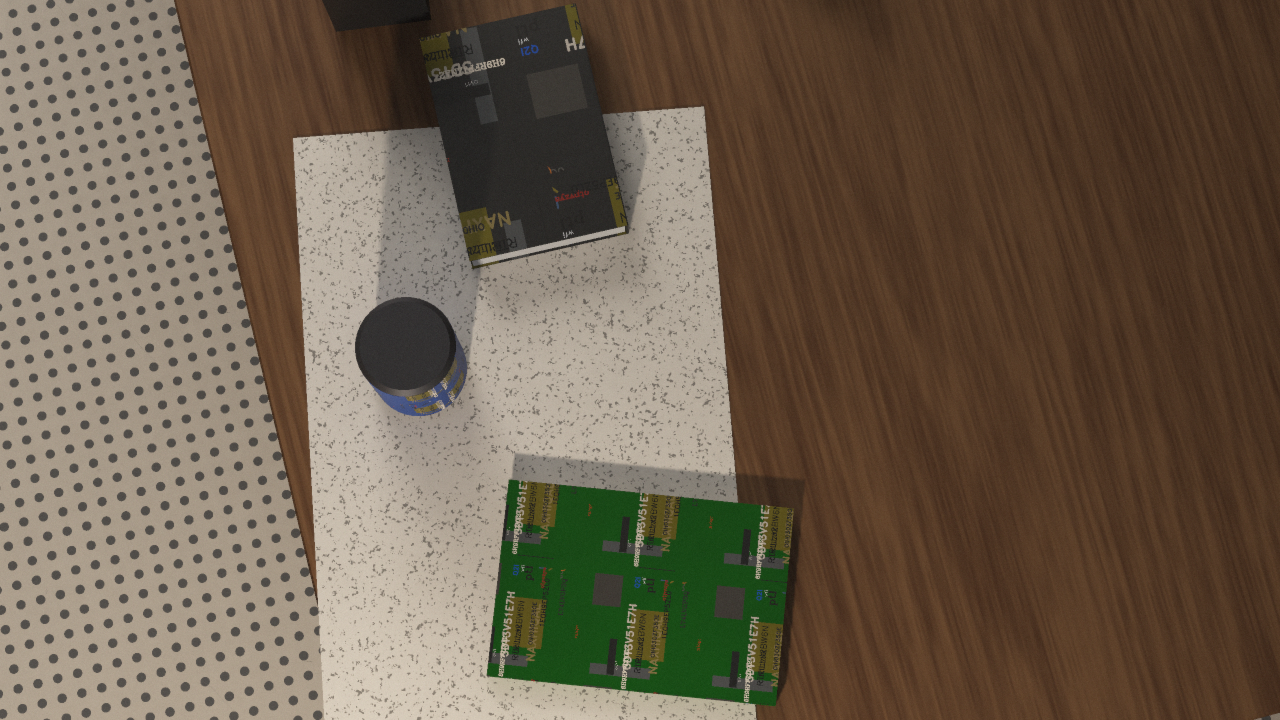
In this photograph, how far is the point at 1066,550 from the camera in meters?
1.736

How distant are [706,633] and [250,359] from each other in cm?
86.6

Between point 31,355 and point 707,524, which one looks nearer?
point 707,524

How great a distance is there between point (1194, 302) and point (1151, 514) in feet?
0.560

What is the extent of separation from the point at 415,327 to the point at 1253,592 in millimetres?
669

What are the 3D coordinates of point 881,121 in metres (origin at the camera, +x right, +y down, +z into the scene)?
(0.191, -0.189, 1.793)

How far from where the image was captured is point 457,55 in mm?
1772

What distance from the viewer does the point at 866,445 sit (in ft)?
5.743

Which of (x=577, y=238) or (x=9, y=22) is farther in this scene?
(x=9, y=22)

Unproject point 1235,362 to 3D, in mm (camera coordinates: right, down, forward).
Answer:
(463, 2, 1760)

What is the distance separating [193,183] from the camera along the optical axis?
2.447 metres

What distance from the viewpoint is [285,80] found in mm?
1801

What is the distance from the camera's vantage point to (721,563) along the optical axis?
5.653 ft

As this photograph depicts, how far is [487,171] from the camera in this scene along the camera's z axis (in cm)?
175.7

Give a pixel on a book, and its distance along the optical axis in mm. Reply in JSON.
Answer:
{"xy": [524, 136], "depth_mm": 1761}

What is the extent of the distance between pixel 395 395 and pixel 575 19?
344 millimetres

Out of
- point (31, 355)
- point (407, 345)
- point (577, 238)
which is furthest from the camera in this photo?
point (31, 355)

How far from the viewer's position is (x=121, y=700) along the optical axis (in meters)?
2.355
